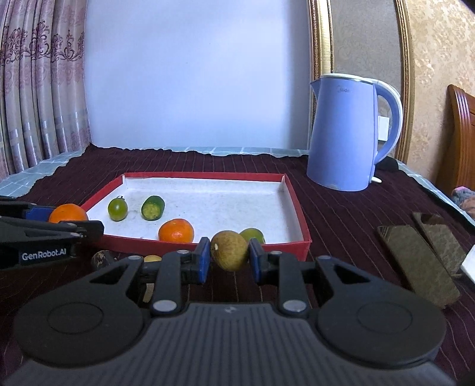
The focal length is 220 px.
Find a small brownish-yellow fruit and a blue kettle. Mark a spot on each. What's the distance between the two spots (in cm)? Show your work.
Small brownish-yellow fruit: pixel (229, 250), depth ≈ 12.7 cm
Blue kettle: pixel (350, 134), depth ≈ 37.7 cm
Gap in the image plane ≈ 27.6 cm
Depth gap = 37.7 - 12.7 = 25.0 cm
Straight-line distance = sqrt(gap in the image plane^2 + depth gap^2) = sqrt(27.6^2 + 25.0^2) = 37.2 cm
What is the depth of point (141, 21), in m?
0.80
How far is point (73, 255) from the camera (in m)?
0.12
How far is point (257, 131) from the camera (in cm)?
91.1
